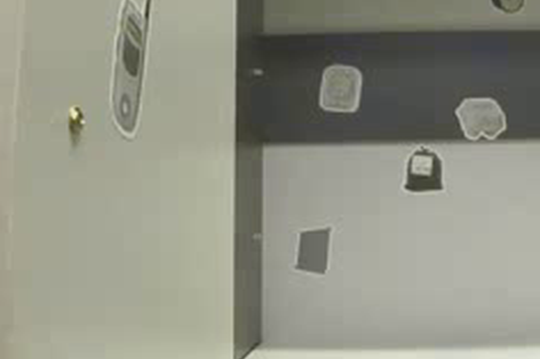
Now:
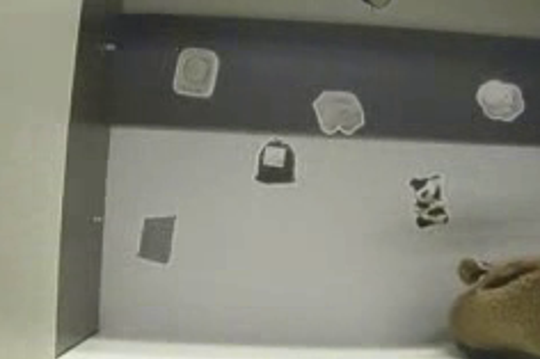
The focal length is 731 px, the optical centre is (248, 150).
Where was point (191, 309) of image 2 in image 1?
[350, 318]
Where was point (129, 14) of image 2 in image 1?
[271, 36]
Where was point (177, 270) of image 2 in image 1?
[334, 280]
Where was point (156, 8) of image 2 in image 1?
[296, 28]
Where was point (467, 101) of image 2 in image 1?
out of view
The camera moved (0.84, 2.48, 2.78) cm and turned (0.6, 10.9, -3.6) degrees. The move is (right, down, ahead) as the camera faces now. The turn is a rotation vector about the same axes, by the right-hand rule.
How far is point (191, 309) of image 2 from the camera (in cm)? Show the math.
Match in image 1: (350, 318)
Lens distortion: too large to triangulate
Estimated depth ≈ 69.9 cm
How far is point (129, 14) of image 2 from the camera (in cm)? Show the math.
Match in image 1: (271, 36)
Lens distortion: too large to triangulate
Estimated depth ≈ 73.2 cm
